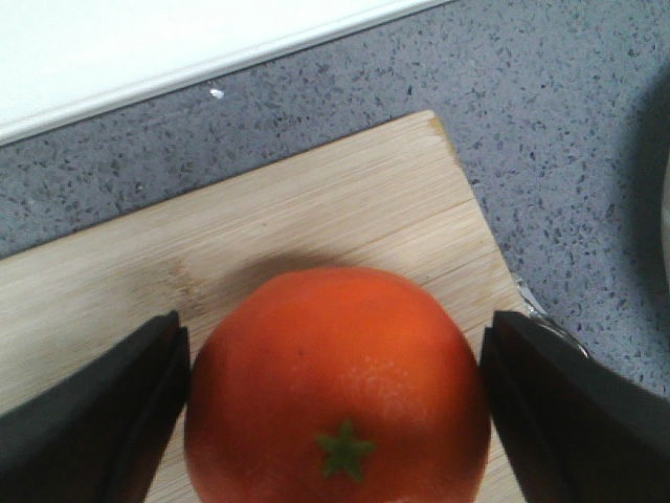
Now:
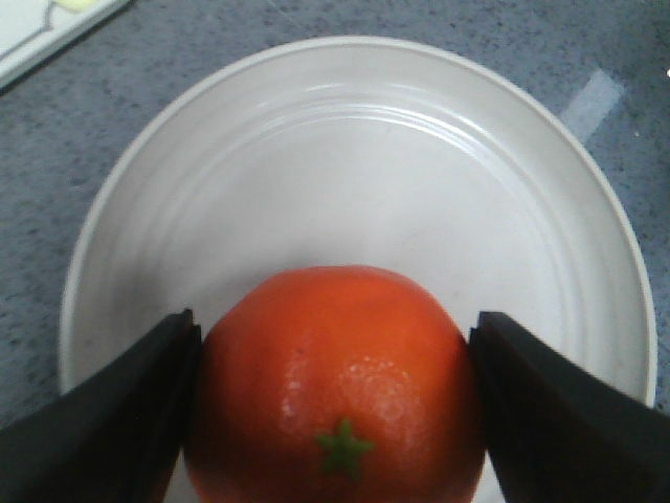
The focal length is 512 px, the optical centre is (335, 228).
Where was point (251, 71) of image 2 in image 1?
out of view
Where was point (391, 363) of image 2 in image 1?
moved
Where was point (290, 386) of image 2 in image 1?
moved
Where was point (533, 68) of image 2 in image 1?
out of view
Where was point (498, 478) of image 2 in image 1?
on the gripper
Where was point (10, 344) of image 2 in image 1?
[569, 160]
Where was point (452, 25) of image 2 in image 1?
out of view
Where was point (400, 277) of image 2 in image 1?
moved
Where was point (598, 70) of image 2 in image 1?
out of view
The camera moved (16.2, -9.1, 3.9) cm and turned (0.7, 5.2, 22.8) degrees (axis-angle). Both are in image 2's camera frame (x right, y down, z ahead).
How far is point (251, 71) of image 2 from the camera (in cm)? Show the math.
Same point in image 1: out of view, so can't triangulate
Depth by eye ≈ 18.2 cm
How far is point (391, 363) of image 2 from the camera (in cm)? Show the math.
Same point in image 1: it moved, so can't triangulate
Depth by eye ≈ 9.3 cm
